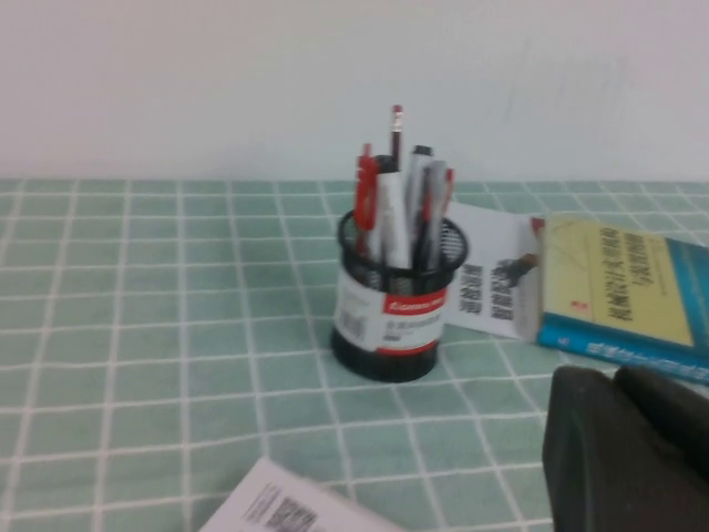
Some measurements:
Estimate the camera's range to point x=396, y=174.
42.2cm
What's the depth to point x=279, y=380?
48.0cm
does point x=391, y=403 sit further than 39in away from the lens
Nope
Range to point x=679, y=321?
55.4cm
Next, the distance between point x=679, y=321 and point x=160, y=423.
41.1cm
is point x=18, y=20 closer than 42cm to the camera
Nope
